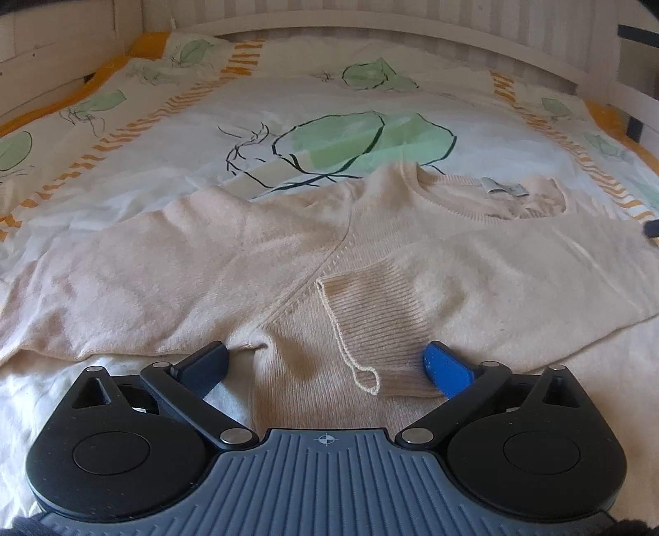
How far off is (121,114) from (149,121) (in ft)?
0.363

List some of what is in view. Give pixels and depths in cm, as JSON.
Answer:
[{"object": "leaf-and-stripe printed bedspread", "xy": [173, 136], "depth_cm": 37.4}]

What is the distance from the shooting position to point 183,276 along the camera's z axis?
0.535 feet

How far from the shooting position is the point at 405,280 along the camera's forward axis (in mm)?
159

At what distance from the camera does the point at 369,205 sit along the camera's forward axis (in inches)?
8.38

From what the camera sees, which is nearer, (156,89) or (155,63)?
(156,89)

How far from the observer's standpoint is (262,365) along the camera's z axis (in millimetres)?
122

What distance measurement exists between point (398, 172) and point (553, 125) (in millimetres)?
722

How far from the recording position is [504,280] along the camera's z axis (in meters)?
0.157

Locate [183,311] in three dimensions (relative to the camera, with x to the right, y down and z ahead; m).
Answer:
(-0.074, 0.018, 0.147)

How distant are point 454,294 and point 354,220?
8.4 centimetres

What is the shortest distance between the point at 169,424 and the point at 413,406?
0.291 ft

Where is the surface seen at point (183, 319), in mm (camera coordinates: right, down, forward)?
(-73, 22, 143)

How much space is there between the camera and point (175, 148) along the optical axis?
336 mm

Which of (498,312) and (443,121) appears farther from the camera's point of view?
(443,121)

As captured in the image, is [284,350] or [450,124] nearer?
[284,350]

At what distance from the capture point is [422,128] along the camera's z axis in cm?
36.8

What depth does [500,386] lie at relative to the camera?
0.254 feet
